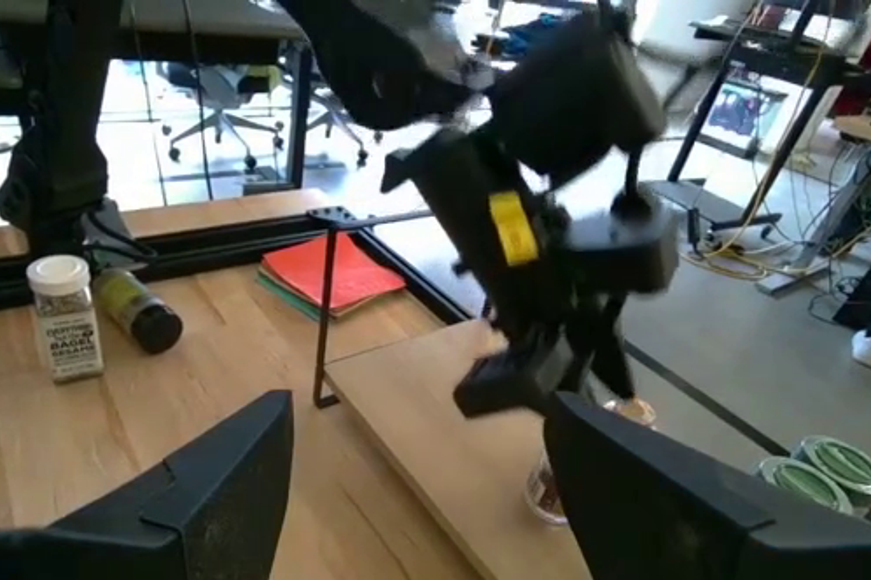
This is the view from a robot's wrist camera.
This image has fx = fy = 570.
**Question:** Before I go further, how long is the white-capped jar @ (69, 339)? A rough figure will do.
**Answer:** 11 cm

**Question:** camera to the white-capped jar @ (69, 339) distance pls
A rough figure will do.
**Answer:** 48 cm

